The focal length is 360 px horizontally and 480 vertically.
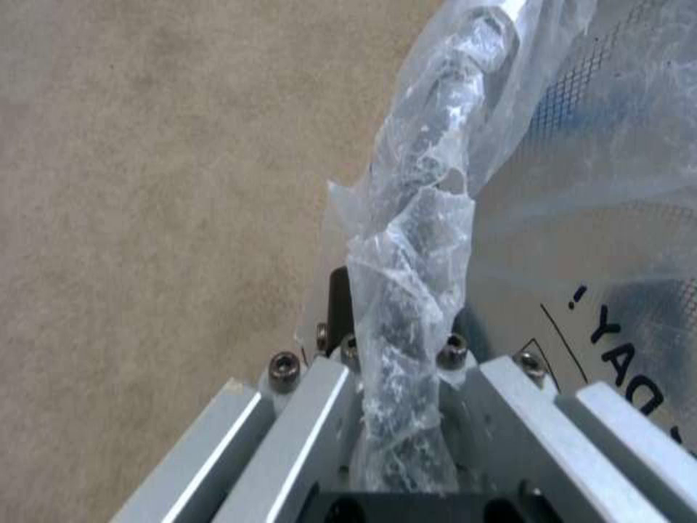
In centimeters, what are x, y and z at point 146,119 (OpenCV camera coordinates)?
(-28.6, -15.4, 49.7)

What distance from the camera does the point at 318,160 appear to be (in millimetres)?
511

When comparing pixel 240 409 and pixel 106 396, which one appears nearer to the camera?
pixel 240 409

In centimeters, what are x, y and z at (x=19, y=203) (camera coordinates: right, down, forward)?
(-40.5, -5.7, 43.0)

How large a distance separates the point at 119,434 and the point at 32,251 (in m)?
0.20

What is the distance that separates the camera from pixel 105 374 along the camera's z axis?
0.38 meters

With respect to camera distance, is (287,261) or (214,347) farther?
(287,261)

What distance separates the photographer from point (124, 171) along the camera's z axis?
1.524 ft

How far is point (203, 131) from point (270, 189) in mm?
119

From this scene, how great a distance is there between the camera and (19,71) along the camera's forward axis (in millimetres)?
495

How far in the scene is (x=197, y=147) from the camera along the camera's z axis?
49.2cm

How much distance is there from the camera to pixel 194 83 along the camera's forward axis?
0.53 meters

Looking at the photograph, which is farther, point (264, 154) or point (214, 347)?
point (264, 154)

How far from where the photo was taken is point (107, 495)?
1.135 ft

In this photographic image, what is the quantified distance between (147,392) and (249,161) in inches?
10.01

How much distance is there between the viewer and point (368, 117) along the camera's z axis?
54.8cm

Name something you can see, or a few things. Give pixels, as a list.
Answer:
- clear plastic liner (413, 255)

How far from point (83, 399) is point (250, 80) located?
38.6 cm
